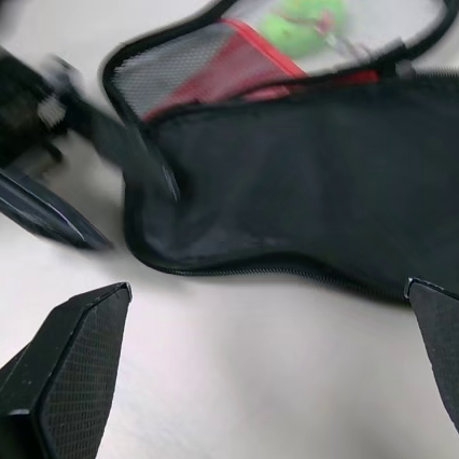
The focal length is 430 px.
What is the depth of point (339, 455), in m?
0.164
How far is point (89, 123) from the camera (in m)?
0.236
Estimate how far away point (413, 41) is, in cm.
29.4
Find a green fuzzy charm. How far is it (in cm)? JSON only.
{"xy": [298, 27], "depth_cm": 32.9}
